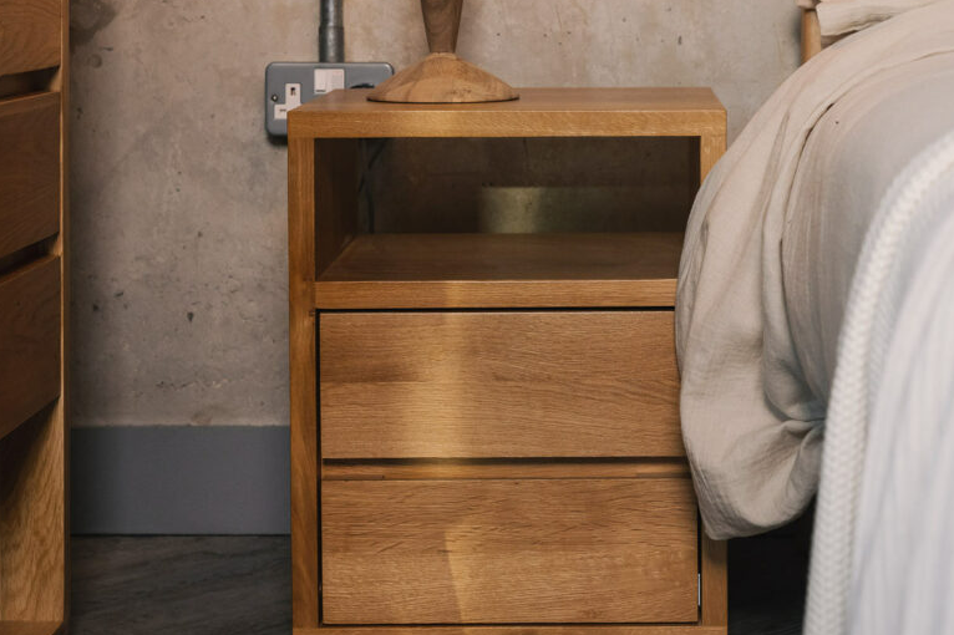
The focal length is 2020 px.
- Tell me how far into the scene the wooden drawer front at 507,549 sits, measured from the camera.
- 210 centimeters
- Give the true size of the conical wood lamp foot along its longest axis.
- 16 centimeters
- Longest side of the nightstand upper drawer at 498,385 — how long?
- 36 centimeters
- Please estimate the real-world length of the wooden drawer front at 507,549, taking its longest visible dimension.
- 39 centimeters
